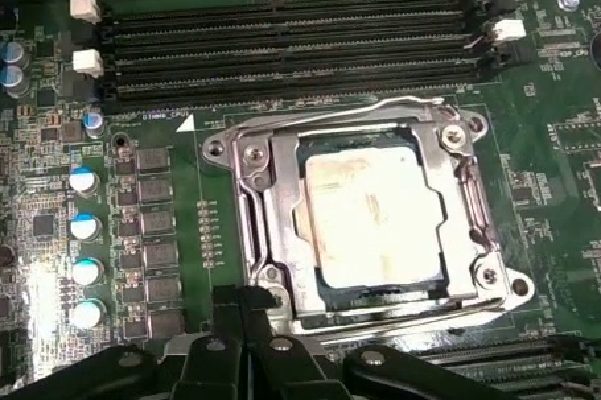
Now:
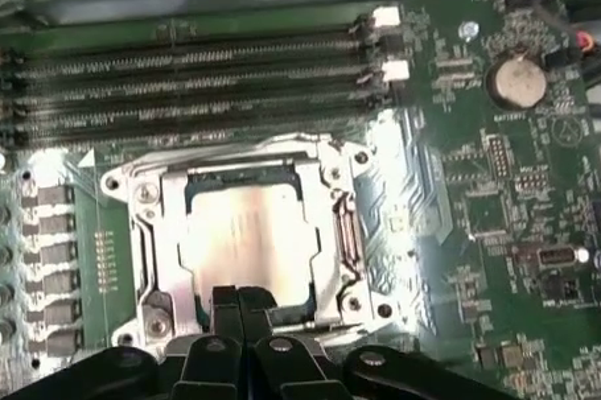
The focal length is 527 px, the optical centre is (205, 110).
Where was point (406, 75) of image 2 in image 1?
[522, 33]
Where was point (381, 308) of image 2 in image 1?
[515, 283]
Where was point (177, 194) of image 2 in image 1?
[288, 158]
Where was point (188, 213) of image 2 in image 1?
[301, 177]
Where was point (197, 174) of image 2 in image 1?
[308, 137]
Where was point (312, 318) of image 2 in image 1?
[445, 293]
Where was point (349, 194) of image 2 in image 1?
[470, 160]
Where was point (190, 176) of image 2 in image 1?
[301, 139]
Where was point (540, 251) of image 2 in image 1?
out of view
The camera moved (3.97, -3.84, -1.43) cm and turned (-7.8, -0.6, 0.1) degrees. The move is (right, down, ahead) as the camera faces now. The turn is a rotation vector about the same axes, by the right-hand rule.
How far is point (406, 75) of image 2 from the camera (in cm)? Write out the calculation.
Same point in image 1: (522, 33)
Lens distortion: small
Corrected for the turn = (522, 33) rotated by (7.8, 0.6, -0.1) degrees = (539, -44)
Shift in x = 539 − 406 = 133 px
Pixels from centre = 539 − 205 = 334 px
Depth = (focal length × move right − pixels from centre × move ahead) ÷ shift = (527 × 3.97 − 334 × (-1.43)) ÷ 133 = (2092.19 − (-477.62)) ÷ 133 = 2569.81 ÷ 133 = 19.3 cm
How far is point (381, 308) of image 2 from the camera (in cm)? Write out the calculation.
Same point in image 1: (515, 283)
Lens distortion: small
Corrected for the turn = (515, 283) rotated by (7.8, 0.6, -0.1) degrees = (512, 207)
Shift in x = 512 − 381 = 131 px
Pixels from centre = 512 − 205 = 307 px
Depth = (focal length × move right − pixels from centre × move ahead) ÷ shift = (527 × 3.97 − 307 × (-1.43)) ÷ 131 = (2092.19 − (-439.01)) ÷ 131 = 2531.2 ÷ 131 = 19.3 cm
